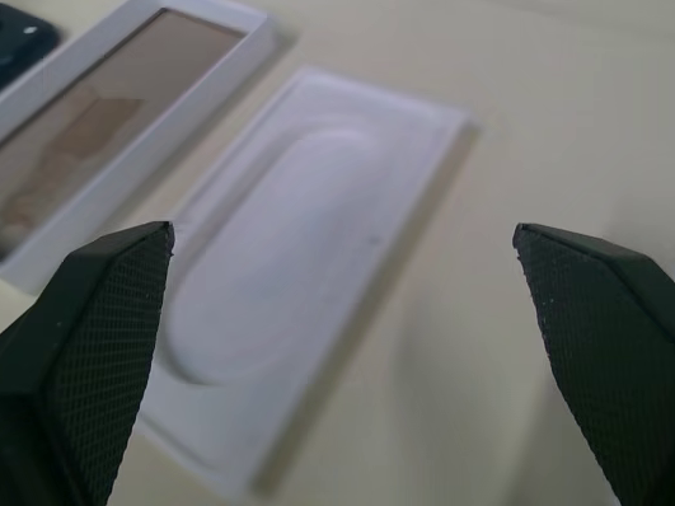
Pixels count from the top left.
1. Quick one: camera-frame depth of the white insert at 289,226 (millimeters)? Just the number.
192
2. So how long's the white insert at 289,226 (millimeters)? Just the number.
163
